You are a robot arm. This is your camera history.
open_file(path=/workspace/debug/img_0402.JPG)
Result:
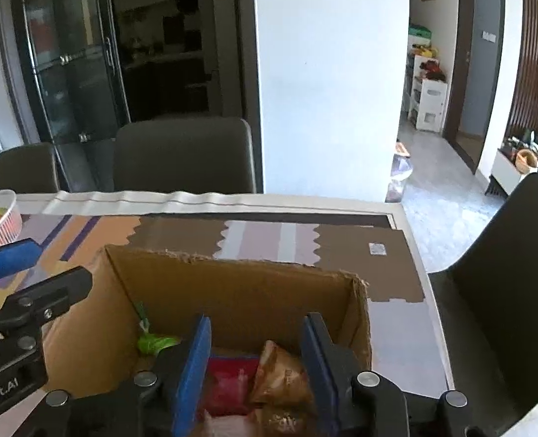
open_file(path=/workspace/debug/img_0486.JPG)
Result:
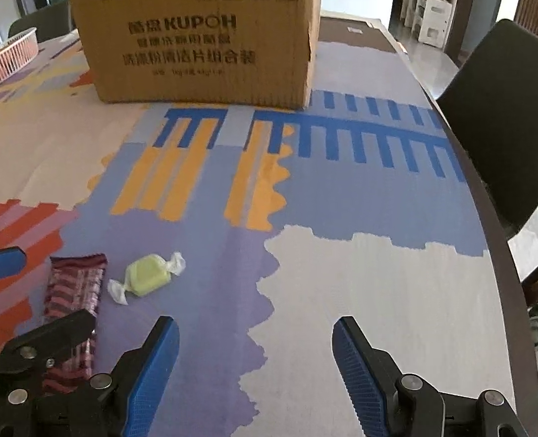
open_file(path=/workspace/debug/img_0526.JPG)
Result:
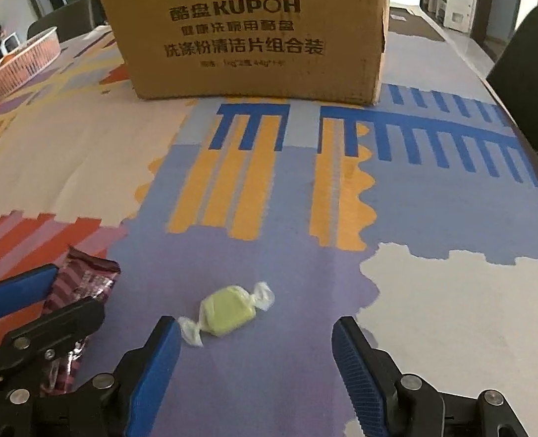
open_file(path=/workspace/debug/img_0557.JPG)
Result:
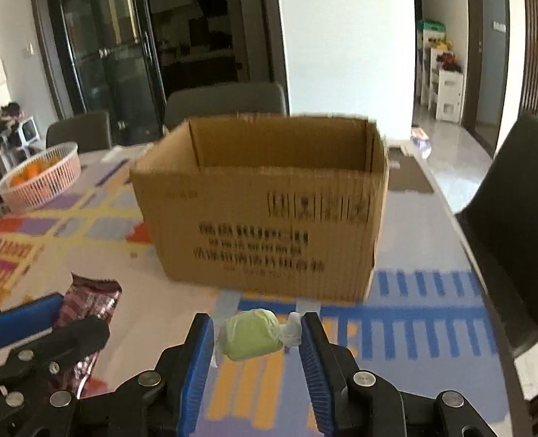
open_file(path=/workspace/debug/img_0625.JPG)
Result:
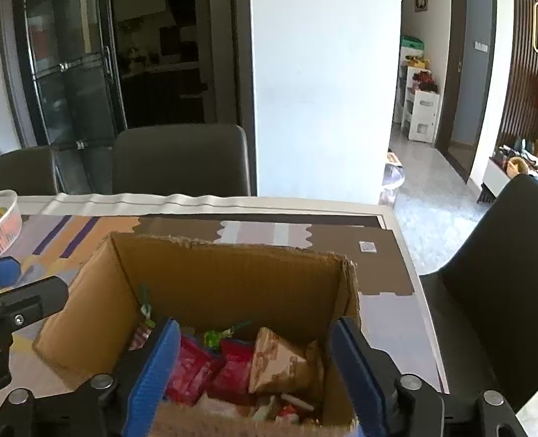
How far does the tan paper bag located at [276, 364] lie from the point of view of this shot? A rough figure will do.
0.27 meters
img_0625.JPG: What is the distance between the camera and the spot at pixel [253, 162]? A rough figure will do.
1.39 meters
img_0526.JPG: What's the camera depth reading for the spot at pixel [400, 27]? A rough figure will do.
0.38 meters
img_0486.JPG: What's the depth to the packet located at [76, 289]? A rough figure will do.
0.15 meters
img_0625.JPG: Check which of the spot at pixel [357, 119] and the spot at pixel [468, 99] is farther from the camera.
the spot at pixel [468, 99]
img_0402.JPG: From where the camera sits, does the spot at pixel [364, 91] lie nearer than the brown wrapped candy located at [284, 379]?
nope
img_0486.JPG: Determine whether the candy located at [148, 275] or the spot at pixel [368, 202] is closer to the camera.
the candy located at [148, 275]
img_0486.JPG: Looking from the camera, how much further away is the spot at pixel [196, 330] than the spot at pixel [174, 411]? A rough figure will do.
0.03 meters
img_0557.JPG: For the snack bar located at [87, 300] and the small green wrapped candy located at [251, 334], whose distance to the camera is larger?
the snack bar
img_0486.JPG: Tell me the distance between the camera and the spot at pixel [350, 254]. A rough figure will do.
0.18 meters
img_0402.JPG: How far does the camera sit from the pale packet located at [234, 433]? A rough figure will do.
0.24 meters
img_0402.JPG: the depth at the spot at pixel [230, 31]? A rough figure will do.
1.18 meters
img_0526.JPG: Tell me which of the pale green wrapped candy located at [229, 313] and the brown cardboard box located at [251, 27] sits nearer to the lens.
the pale green wrapped candy
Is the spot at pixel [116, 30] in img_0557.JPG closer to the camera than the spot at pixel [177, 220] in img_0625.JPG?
nope
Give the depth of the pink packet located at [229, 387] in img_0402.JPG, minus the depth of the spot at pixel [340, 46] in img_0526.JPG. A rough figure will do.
0.06 meters
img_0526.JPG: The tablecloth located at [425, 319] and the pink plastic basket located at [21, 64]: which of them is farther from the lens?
the pink plastic basket
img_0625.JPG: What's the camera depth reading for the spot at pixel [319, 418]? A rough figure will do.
0.25 meters
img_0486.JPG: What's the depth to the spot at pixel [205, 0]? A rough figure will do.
0.20 meters
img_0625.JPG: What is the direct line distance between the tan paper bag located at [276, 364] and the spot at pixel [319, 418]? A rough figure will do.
0.07 meters
